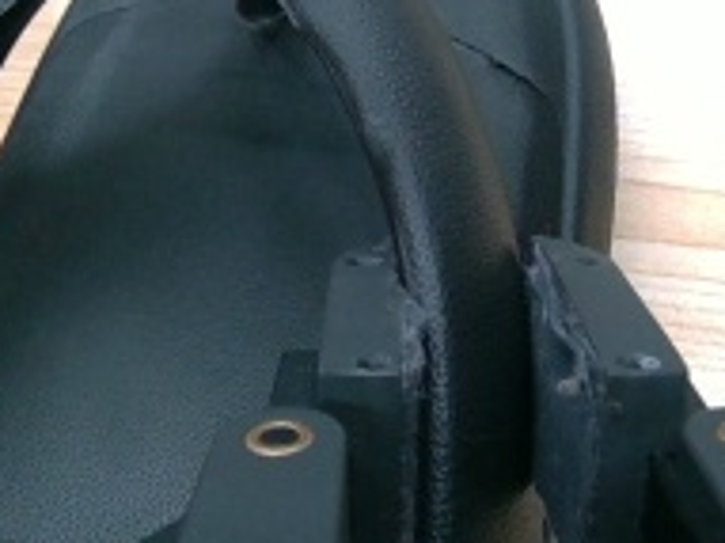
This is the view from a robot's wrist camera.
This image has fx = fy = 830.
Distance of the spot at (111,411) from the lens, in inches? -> 5.3
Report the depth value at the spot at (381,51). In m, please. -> 0.093
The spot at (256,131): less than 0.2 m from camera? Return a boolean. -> true
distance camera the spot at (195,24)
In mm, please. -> 179
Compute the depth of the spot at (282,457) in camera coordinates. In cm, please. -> 6.9
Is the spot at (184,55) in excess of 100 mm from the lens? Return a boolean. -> true
